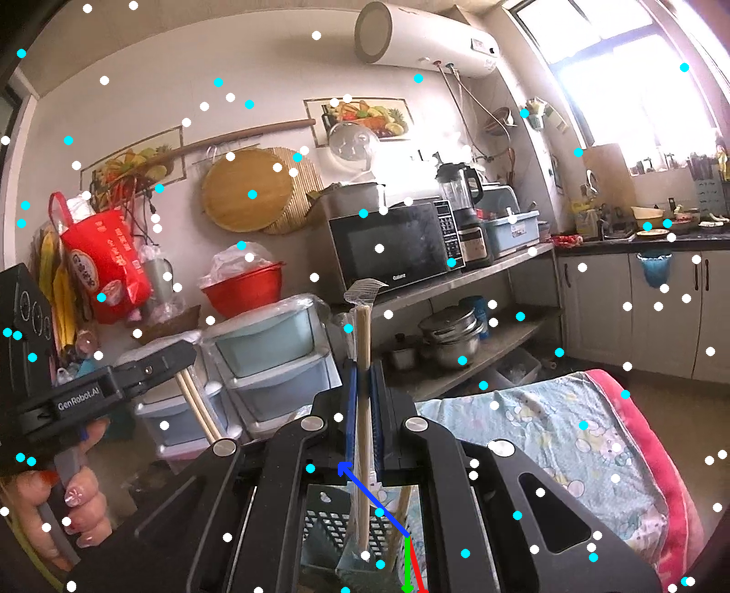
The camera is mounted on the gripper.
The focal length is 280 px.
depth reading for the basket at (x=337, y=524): 24.5 cm
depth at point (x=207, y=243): 97.7 cm
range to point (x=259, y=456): 6.7 cm
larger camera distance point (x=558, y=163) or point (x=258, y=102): point (x=558, y=163)
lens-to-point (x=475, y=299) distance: 118.9 cm
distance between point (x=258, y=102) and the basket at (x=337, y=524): 148.2 cm
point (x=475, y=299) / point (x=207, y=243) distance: 116.2 cm
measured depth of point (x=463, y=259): 98.9 cm
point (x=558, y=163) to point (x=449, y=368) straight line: 158.0 cm
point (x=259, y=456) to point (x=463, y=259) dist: 102.5 cm
